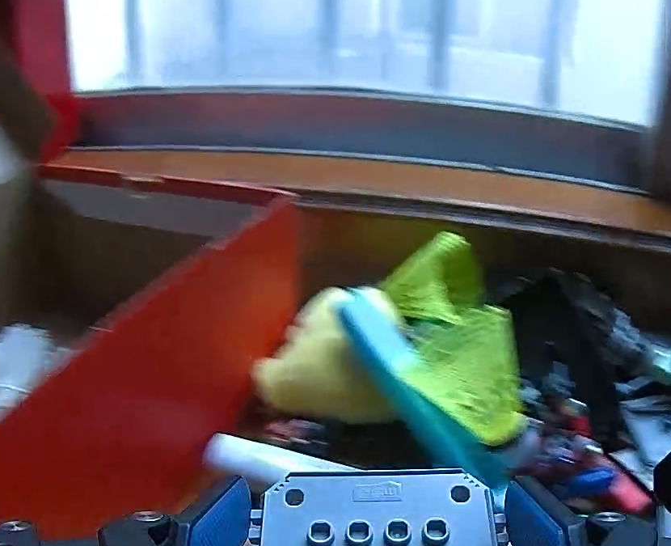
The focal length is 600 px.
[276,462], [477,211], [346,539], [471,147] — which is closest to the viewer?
[346,539]

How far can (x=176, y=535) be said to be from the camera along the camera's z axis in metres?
0.101

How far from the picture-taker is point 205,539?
10.8 centimetres

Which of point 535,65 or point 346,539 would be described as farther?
point 535,65

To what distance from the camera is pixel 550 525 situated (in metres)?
0.108

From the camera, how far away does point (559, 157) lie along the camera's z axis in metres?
0.495

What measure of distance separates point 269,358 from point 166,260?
115 mm

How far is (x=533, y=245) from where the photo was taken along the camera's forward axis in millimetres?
400

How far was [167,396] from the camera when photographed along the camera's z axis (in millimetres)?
264

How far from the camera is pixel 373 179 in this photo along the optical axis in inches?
18.07

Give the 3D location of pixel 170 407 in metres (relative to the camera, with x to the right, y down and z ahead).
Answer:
(-0.077, 0.060, 0.267)

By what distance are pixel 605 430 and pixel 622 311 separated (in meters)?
0.105

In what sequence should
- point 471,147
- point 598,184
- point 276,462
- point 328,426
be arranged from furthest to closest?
point 471,147
point 598,184
point 328,426
point 276,462

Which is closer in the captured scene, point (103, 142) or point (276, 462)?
point (276, 462)

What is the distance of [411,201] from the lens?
1.383 ft

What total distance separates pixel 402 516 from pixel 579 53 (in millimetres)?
561

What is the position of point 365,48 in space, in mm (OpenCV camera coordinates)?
(28, -238, 608)

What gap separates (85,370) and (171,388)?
60 mm

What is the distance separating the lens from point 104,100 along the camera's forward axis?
574 millimetres

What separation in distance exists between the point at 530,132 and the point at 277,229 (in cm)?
27.1

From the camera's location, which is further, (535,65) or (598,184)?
(535,65)

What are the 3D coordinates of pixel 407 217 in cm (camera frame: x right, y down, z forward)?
(4.9, -3.8, 41.5)

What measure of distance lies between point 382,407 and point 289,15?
18.13 inches
